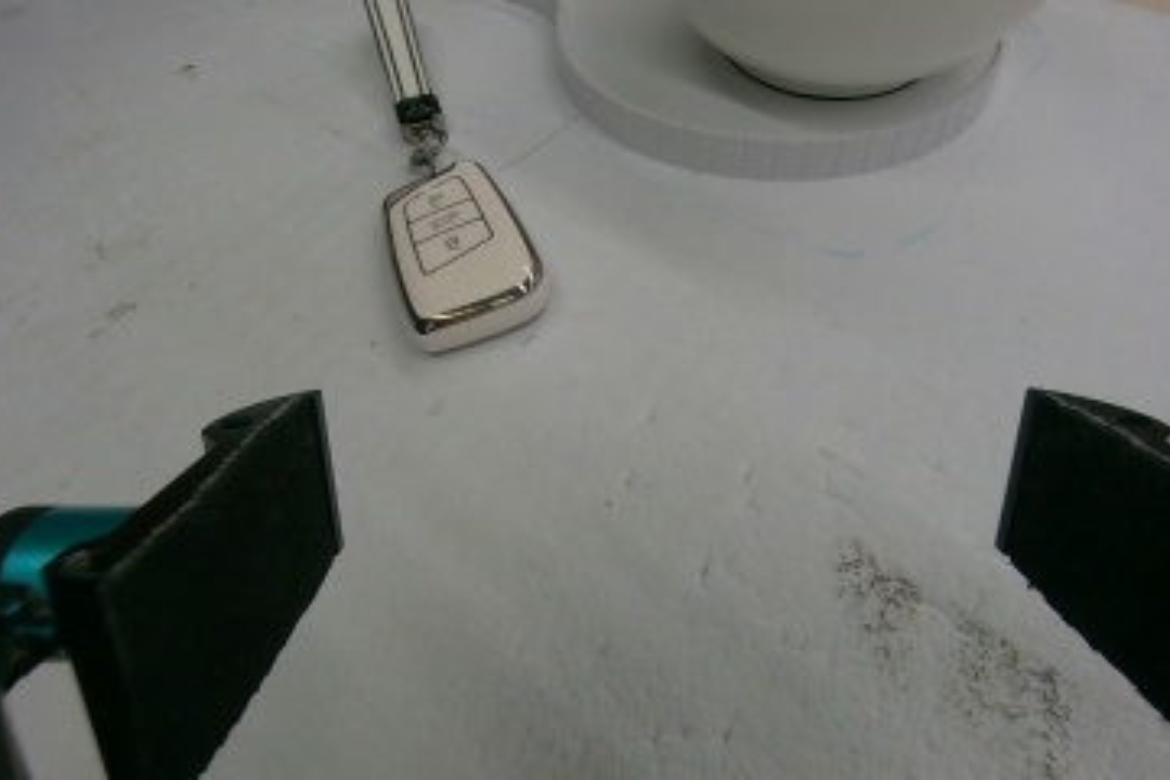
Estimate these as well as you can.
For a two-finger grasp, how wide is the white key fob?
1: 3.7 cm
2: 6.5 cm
1
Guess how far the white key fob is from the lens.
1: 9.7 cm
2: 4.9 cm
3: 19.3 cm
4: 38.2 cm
3
